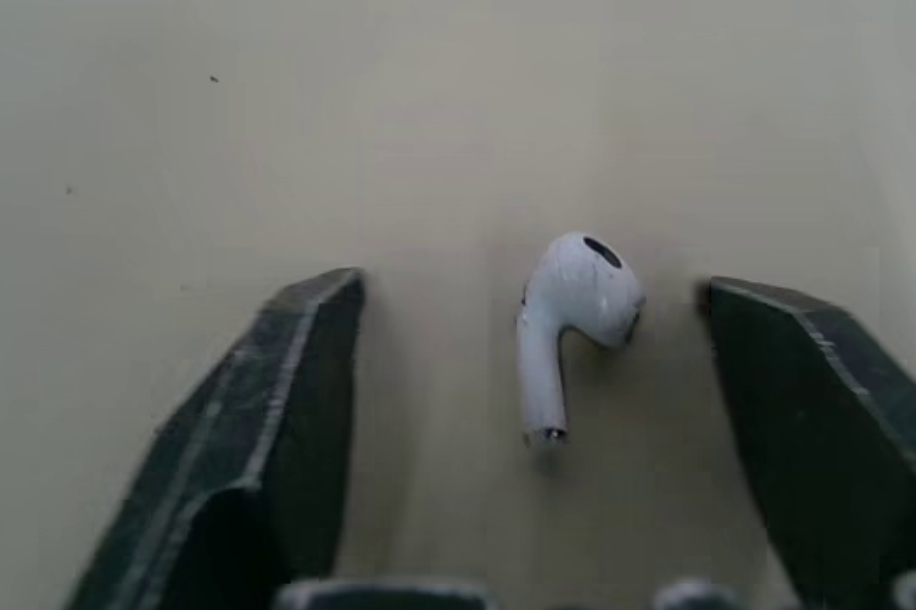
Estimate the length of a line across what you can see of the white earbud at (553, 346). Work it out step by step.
Actual size ≈ 2.4 cm
Endpoints: (520, 400), (614, 252)
Apparent size = √((614 − 520)² + (400 − 252)²) = 175 px
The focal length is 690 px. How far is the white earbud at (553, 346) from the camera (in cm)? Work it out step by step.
Distance = focal length × actual size ÷ apparent size = 690 × 2.4 ÷ 175 = 9.5 cm
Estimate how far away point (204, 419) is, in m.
0.064
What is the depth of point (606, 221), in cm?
11.2
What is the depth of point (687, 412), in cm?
9.8
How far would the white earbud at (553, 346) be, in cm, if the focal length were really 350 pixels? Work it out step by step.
Distance = focal length × actual size ÷ apparent size = 350 × 2.4 ÷ 175 = 4.8 cm
